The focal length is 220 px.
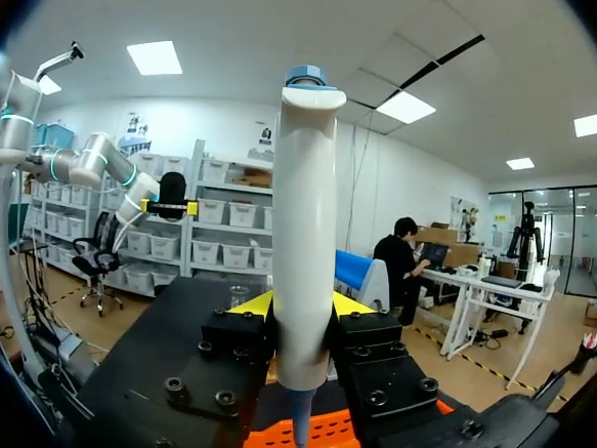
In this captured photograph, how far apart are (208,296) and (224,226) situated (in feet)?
4.554

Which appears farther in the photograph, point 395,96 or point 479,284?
point 395,96

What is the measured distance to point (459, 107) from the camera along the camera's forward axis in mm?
1792

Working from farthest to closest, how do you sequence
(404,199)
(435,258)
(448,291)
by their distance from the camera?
(404,199) → (448,291) → (435,258)

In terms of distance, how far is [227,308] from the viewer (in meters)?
0.697

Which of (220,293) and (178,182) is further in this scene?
(220,293)

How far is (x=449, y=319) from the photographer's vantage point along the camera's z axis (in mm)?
2103

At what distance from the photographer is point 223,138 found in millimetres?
2503

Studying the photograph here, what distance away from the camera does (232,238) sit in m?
2.459

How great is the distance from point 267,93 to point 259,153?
0.796m

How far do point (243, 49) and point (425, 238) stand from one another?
3581mm

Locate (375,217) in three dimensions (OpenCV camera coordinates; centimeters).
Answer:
(115.2, -8.7, 310.7)

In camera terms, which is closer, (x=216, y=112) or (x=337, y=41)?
(x=337, y=41)

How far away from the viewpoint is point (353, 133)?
9.783 ft

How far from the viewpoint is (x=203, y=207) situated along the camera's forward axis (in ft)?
6.552

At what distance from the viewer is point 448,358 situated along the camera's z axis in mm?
1263

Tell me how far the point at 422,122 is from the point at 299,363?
129.79 inches

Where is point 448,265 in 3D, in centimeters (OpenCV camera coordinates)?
(217.2, 62.4, 256.7)

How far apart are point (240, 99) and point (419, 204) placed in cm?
332.7

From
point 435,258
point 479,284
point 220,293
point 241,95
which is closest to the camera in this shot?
point 220,293

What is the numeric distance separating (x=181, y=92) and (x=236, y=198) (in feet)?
5.649

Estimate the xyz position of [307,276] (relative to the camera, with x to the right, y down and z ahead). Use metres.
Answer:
(0.003, 0.019, 0.076)

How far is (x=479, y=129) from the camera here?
206.6 centimetres
